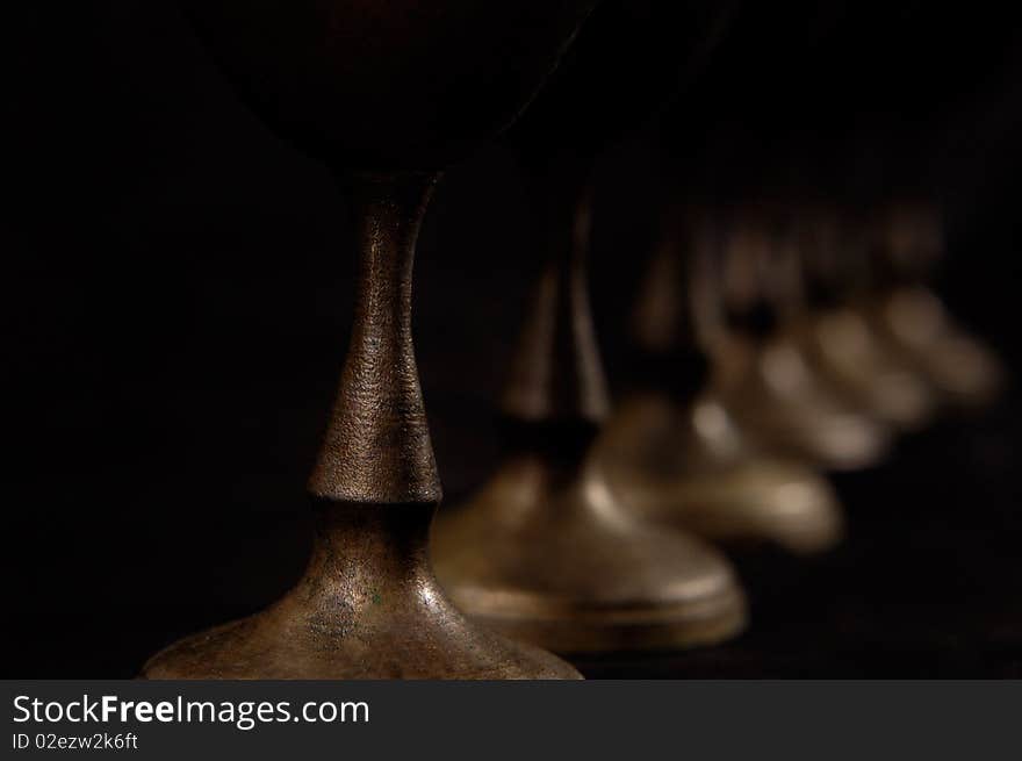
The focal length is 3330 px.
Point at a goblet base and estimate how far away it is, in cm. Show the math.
Pixel: (358, 617)
Edge pixels: (145, 666), (570, 666)
Size in the image = 570 − 145 = 425 px
True size ≈ 4.3 cm
Depth = focal length × true size ÷ size in the image = 3330 × 4.3 ÷ 425 = 33.7 cm
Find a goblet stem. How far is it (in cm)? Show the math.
Pixel: (381, 358)
Edge pixels: (374, 502), (390, 174)
Size in the image = √((390 − 374)² + (502 − 174)²) = 328 px
True size ≈ 3.3 cm
Depth = focal length × true size ÷ size in the image = 3330 × 3.3 ÷ 328 = 33.5 cm
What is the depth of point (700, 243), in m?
0.481
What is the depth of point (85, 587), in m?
0.410
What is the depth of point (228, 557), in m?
0.433
